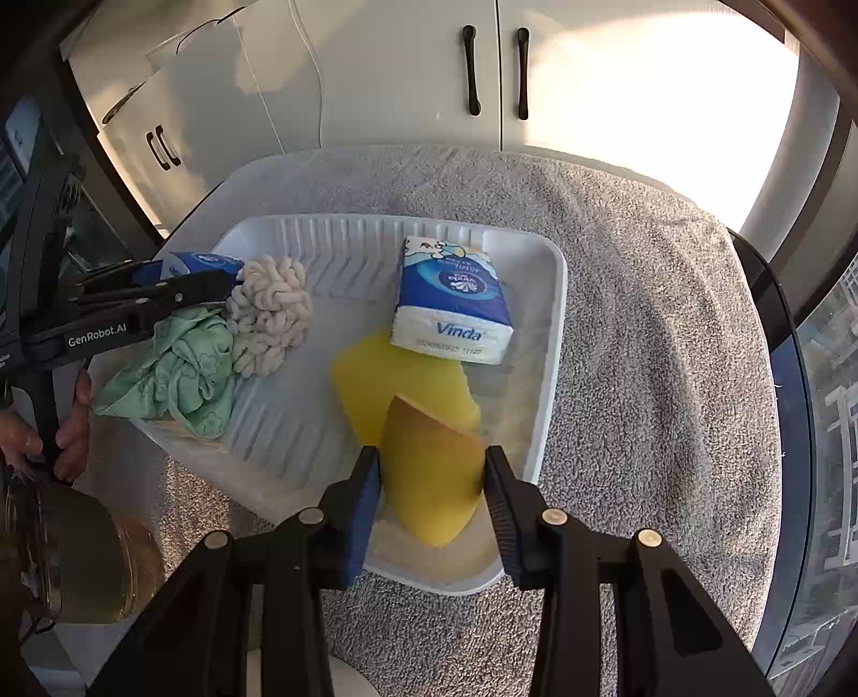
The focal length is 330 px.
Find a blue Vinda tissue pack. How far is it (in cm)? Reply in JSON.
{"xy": [453, 301], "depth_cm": 14.1}
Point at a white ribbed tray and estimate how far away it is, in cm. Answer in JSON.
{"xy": [553, 333], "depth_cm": 15.1}
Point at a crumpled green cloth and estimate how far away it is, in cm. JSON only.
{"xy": [177, 370], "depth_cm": 14.5}
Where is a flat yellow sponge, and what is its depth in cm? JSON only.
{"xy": [397, 381], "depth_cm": 15.0}
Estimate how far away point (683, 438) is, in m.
0.143
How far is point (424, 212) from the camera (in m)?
0.253
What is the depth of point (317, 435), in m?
0.173
